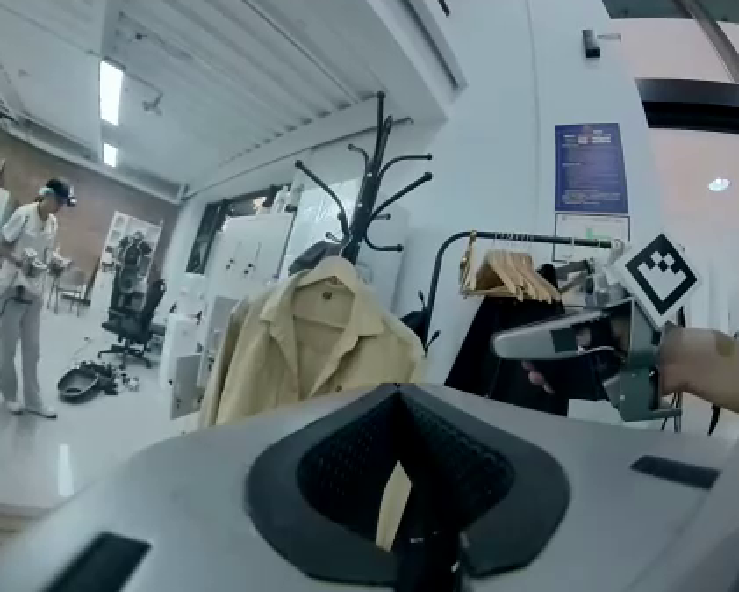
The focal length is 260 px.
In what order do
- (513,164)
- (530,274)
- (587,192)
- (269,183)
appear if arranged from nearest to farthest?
(530,274), (587,192), (513,164), (269,183)

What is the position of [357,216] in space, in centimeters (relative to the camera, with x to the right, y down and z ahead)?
(-3.4, -20.4, 66.5)

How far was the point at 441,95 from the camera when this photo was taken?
121.1 centimetres

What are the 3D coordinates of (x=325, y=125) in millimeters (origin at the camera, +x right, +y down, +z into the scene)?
(-398, -1439, 1964)

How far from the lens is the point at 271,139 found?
8.264 feet

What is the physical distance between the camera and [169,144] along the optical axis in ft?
9.655

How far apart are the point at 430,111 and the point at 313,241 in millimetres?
1037

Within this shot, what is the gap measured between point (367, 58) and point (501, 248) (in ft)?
3.695

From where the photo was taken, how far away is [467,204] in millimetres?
1167

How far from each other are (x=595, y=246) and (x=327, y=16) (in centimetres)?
146.0

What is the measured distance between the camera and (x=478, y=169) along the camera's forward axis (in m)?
1.153

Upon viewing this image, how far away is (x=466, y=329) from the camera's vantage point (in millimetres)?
1095

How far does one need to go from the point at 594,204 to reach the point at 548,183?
217 mm

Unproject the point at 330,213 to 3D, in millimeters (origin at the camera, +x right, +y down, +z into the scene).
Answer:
(-173, -358, 1116)

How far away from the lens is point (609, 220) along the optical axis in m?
0.760

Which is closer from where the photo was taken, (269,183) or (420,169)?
(420,169)

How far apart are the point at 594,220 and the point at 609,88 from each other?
0.739 metres

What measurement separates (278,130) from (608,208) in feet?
9.173

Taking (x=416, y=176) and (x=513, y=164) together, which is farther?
(x=416, y=176)

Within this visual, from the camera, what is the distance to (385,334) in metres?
0.554

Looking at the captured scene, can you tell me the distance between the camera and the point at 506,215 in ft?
3.411

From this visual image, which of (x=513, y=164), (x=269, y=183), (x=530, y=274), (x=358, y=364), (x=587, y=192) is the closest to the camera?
(x=358, y=364)

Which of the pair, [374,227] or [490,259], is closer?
[490,259]
